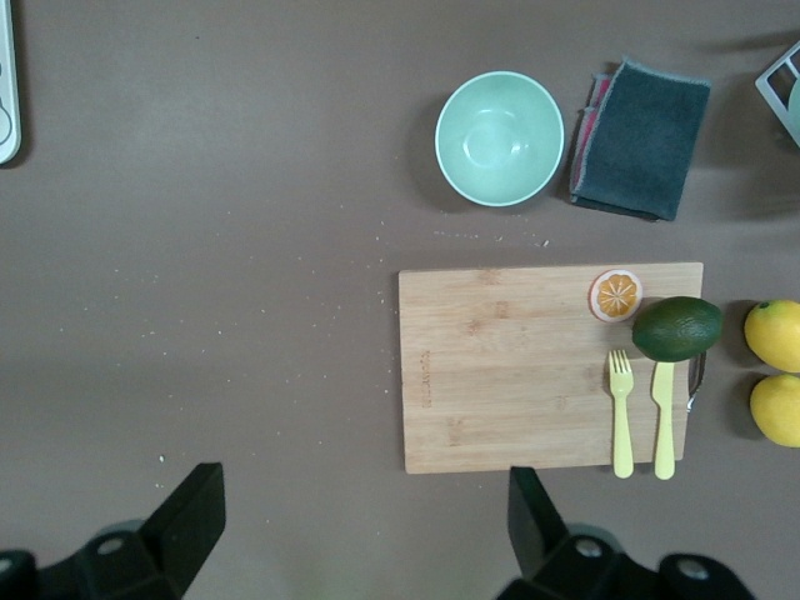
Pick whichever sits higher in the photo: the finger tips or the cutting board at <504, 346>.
The cutting board at <504, 346>.
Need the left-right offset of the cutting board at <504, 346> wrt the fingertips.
12.5 cm to the right.
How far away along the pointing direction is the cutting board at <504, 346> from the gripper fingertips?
36.2 cm.
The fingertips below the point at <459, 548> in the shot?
No.
